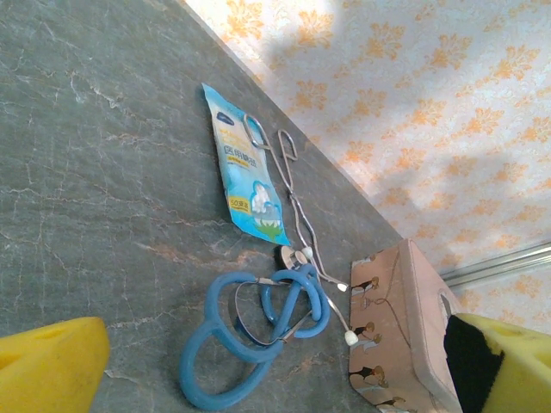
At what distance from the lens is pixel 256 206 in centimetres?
31.7

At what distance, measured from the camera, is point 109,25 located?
0.29 metres

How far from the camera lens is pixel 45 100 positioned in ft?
0.71

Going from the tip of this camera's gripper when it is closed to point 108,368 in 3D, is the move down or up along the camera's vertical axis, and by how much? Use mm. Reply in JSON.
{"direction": "down", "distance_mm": 52}

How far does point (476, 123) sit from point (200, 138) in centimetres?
46.0

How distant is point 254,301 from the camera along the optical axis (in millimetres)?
288

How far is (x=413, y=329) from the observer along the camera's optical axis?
0.33 m

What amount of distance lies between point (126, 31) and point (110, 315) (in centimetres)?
25.4

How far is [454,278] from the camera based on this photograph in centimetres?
84.8

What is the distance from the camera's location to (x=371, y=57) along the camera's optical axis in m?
0.47

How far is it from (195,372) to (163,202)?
12.2 cm

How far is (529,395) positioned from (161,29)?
39.9cm

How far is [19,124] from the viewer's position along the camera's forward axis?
19.9 cm

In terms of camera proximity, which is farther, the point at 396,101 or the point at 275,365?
the point at 396,101

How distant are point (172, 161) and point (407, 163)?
0.46m

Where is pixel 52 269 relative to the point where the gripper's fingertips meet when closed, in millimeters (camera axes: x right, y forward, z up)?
(-119, 87, 1)

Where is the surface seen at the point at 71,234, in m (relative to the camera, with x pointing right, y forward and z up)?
(-0.116, 0.195, -0.016)

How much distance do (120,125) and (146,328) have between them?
0.494ft

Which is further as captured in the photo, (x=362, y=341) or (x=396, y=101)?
(x=396, y=101)

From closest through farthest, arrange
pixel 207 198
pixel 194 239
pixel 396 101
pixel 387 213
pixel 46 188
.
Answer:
pixel 46 188 → pixel 194 239 → pixel 207 198 → pixel 396 101 → pixel 387 213

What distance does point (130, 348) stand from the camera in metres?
0.20

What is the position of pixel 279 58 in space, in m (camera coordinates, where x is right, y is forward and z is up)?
(0.011, 0.477, 0.211)

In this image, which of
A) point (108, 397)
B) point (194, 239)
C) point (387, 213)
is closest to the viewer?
point (108, 397)

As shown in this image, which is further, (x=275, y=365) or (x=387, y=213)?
(x=387, y=213)

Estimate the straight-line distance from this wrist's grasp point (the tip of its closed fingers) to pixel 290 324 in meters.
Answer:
0.23

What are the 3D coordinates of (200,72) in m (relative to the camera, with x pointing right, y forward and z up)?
(-0.079, 0.375, 0.150)

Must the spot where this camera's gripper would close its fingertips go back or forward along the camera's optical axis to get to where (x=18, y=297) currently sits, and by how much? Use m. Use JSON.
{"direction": "forward", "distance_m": 0.070}
